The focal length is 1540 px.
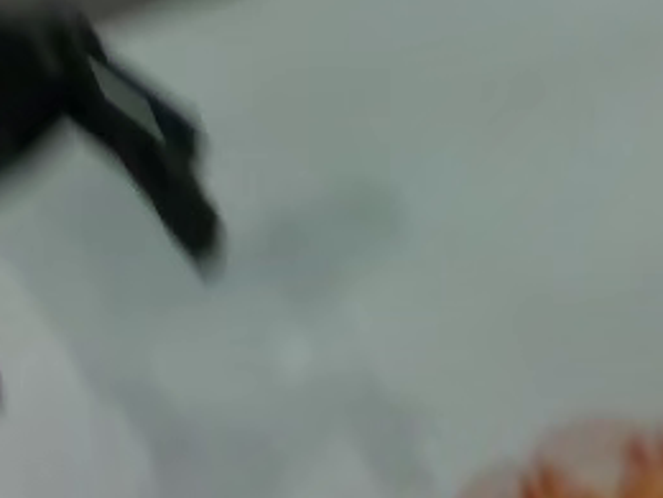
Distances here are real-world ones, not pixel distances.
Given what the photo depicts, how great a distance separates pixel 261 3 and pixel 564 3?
151mm

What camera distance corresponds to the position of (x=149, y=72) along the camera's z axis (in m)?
0.708

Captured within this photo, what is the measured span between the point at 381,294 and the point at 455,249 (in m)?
0.033

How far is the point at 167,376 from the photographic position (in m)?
0.547

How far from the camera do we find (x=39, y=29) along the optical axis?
0.415 meters

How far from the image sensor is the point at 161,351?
55.7cm

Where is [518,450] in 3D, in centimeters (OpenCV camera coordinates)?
(5.8, 6.3, 47.8)

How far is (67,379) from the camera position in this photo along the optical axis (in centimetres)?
56.0

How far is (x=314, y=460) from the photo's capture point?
1.631ft

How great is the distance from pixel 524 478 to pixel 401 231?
0.135 metres

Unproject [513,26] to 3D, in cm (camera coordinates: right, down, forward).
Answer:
(7.9, -9.6, 66.0)

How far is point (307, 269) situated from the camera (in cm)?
57.2

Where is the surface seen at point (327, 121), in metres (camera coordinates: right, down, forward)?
(-0.002, -0.053, 0.643)

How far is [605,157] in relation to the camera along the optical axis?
0.576m

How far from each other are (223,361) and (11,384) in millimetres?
80

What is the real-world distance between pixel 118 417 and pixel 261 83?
0.646 ft

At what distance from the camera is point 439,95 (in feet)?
2.082

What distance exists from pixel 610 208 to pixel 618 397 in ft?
0.307
